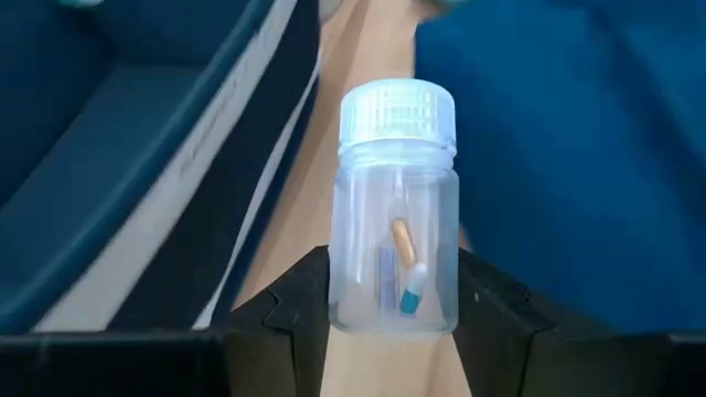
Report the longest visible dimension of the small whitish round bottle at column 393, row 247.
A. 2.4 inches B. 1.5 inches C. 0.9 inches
A.

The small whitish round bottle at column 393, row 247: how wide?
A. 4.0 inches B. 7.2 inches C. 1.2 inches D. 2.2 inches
C.

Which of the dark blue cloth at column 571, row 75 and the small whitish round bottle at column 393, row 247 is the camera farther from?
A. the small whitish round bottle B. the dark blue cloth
B.

